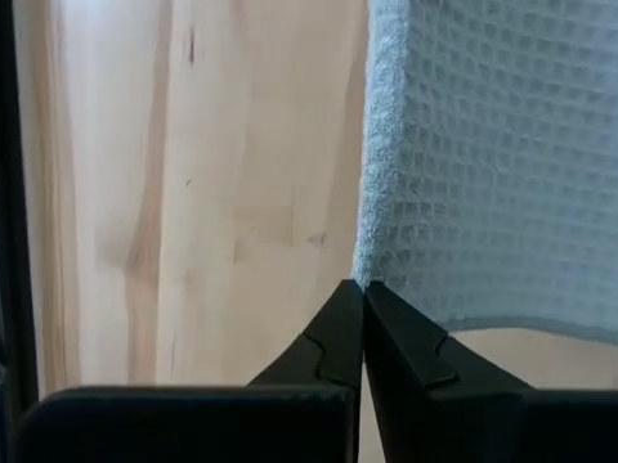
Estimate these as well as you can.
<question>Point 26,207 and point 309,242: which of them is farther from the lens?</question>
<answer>point 26,207</answer>
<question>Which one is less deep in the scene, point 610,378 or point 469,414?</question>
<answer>point 469,414</answer>
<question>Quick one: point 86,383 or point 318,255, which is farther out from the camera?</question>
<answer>point 86,383</answer>
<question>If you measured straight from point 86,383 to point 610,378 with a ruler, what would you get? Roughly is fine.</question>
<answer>about 30 centimeters</answer>
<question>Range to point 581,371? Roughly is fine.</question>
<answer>about 17 centimeters</answer>
